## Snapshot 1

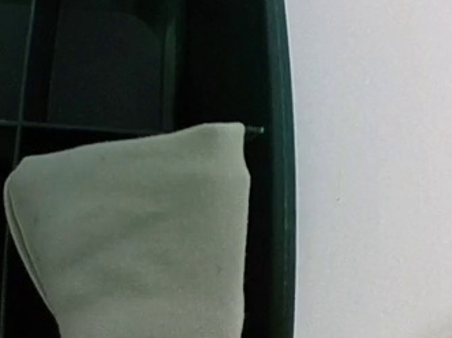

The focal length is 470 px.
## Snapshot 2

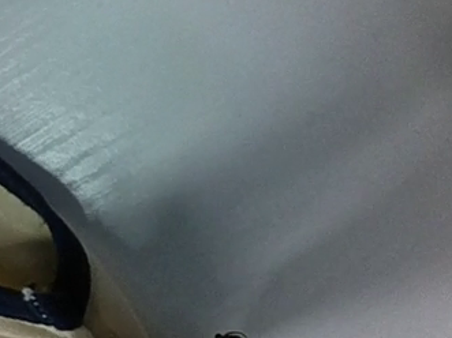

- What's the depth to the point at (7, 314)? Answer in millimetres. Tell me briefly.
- About 87 millimeters.
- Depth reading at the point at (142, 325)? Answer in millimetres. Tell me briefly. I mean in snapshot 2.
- Maybe 105 millimeters.
